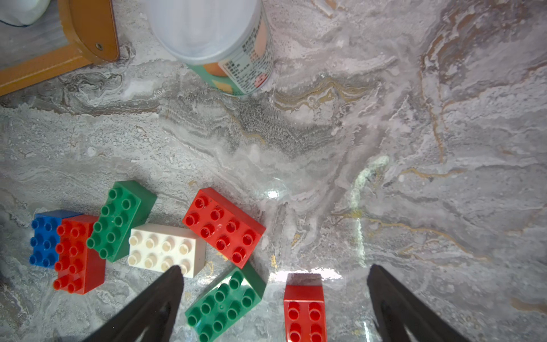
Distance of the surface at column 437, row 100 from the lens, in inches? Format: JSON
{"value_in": 5.9}

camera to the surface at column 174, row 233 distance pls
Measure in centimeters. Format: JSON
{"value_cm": 16.8}

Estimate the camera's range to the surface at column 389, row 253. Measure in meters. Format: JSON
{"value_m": 0.156}

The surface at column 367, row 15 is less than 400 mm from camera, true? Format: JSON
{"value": true}

